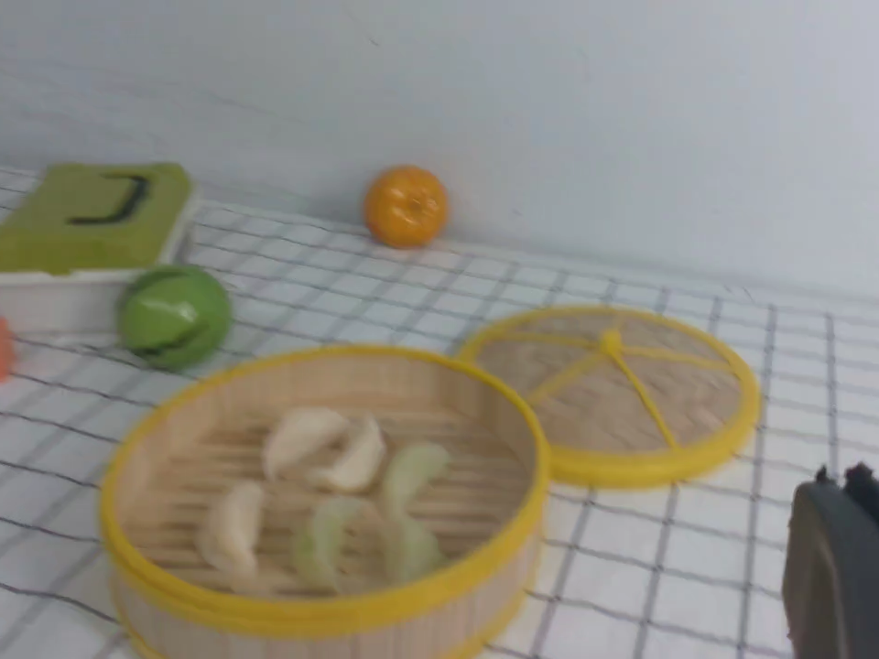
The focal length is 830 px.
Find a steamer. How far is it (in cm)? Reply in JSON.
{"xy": [317, 623], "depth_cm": 34.3}
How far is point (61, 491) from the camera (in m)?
0.489
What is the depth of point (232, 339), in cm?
64.3
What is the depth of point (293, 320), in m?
0.673
